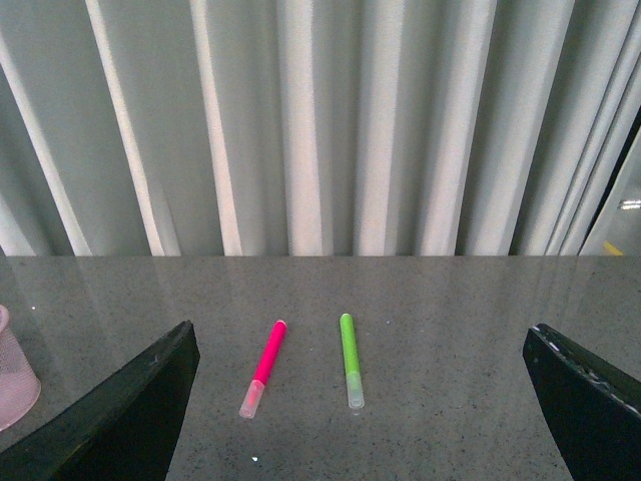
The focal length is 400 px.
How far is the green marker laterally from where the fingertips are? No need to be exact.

1 inch to the right

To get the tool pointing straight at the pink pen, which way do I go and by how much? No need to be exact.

3 inches to the left, then 10 inches down

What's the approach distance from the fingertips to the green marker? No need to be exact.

9 inches

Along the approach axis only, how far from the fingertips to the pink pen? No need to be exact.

8 inches

